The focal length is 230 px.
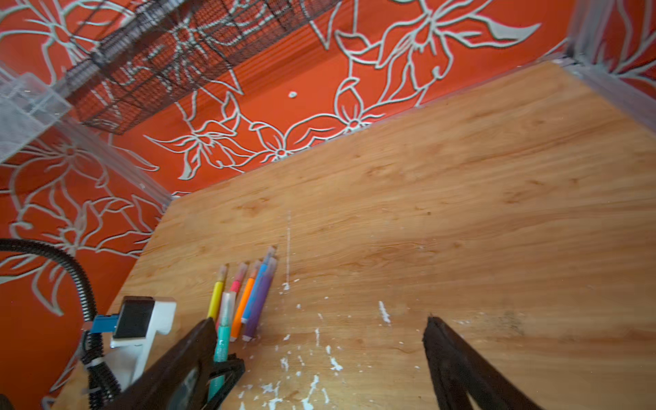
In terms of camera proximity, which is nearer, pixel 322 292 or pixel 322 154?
pixel 322 292

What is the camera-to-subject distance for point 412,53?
1.615 feet

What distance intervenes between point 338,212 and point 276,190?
21.0 cm

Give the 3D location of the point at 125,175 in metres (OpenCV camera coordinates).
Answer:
(-0.651, -0.070, 0.765)

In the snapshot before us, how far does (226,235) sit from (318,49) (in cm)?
46.1

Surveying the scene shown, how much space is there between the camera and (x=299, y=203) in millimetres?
526

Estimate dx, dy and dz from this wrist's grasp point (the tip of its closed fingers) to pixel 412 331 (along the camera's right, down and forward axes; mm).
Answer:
(116, 105, 193)

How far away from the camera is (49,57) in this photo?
535mm

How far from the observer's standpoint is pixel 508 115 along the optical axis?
0.41 meters

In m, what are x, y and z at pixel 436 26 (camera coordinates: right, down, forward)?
(0.232, -0.319, 0.456)

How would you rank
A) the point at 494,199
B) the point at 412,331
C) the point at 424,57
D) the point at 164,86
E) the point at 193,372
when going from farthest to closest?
the point at 164,86 → the point at 424,57 → the point at 494,199 → the point at 412,331 → the point at 193,372

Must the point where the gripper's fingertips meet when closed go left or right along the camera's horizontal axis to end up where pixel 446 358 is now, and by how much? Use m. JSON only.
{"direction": "right", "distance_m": 0.044}

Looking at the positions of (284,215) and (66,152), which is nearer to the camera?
(284,215)

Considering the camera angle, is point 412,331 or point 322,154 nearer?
point 412,331

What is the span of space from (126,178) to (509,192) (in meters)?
1.03

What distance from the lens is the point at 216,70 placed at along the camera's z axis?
1.749ft

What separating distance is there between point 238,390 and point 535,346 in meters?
0.38

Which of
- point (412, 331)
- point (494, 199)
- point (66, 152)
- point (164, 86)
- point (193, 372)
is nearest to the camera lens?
point (193, 372)

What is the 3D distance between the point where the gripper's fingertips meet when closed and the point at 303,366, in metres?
0.28

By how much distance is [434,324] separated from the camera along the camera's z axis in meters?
0.09

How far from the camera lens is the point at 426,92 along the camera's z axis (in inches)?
21.49

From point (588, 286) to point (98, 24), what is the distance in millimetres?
895

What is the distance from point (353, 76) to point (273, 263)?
428 mm

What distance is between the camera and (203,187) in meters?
0.83

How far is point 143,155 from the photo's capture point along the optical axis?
74.3 cm

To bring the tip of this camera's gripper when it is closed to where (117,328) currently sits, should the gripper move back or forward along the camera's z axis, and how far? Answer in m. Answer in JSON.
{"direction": "forward", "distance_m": 0.113}

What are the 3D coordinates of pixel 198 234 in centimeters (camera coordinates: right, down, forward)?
(-33.5, 9.4, 63.2)
